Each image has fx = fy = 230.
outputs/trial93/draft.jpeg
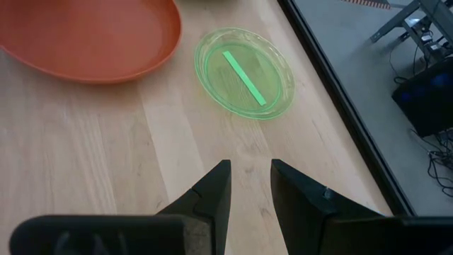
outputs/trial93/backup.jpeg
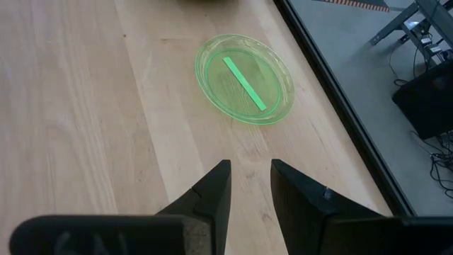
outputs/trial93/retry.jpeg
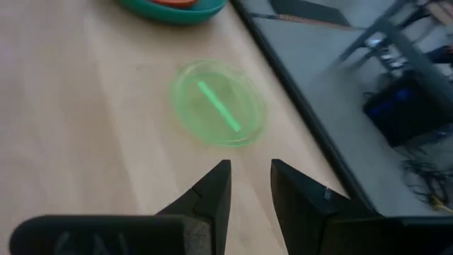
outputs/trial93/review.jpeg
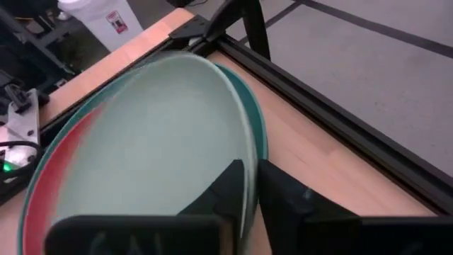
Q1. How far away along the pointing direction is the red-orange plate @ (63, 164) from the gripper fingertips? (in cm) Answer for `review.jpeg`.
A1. 12cm

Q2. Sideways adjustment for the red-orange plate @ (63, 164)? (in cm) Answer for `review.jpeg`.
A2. 19cm left

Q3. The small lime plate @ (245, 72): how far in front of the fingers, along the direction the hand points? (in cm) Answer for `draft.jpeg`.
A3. 25cm

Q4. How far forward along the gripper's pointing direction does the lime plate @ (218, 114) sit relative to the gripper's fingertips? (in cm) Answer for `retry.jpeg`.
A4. 23cm

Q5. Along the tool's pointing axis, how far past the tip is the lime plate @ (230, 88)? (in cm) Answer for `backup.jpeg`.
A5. 23cm

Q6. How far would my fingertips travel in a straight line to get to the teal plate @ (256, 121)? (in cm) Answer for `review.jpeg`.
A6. 9cm

